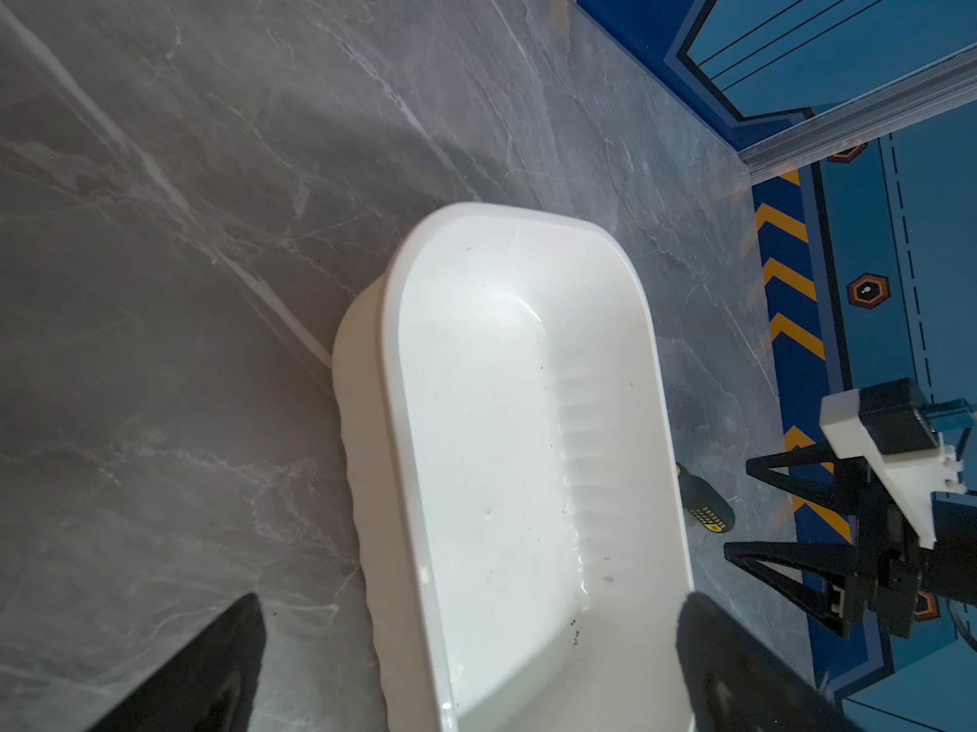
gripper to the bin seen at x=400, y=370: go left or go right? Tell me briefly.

Left for the bin seen at x=400, y=370.

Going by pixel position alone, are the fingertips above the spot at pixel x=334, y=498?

No.

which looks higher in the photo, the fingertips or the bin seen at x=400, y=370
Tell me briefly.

The bin seen at x=400, y=370 is higher in the photo.

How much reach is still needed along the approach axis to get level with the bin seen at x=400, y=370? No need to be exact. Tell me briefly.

Roughly 5 cm ahead of the tips.

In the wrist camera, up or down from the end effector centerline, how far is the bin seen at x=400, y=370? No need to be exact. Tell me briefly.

About 3 cm up.

